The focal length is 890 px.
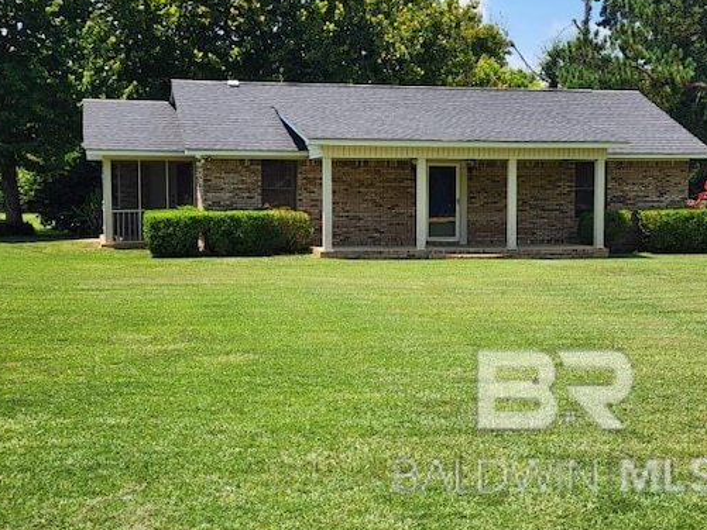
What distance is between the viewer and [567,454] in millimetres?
5063

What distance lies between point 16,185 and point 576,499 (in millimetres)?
28490

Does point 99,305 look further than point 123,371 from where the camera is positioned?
Yes

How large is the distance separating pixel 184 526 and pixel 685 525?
91.0 inches

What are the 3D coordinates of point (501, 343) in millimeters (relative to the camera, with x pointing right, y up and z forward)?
(1369, -723, 8179)

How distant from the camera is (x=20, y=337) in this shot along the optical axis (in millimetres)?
8591

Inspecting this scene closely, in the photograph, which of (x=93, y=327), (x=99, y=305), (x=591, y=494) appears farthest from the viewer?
(x=99, y=305)

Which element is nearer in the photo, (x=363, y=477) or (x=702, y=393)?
(x=363, y=477)

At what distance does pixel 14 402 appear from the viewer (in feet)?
20.2

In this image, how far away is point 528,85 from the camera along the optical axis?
51.5 m

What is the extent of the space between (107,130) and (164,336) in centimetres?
1609

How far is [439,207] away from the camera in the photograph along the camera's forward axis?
22.3 m

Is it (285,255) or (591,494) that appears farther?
(285,255)

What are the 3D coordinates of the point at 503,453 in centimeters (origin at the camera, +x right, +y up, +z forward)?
(86, -108, 508)

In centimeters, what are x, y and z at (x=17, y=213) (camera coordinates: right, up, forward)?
(-1095, 169, 2942)

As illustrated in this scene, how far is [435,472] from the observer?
15.7ft

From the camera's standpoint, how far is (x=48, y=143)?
2773cm

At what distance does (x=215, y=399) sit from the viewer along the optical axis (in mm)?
6210

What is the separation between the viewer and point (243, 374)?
698cm

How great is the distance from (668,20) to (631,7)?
2.45 meters

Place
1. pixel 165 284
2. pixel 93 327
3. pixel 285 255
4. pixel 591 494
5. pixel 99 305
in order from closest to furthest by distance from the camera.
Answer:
pixel 591 494 → pixel 93 327 → pixel 99 305 → pixel 165 284 → pixel 285 255

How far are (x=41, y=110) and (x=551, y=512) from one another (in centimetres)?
2569

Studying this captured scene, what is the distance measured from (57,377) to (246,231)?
12.5m
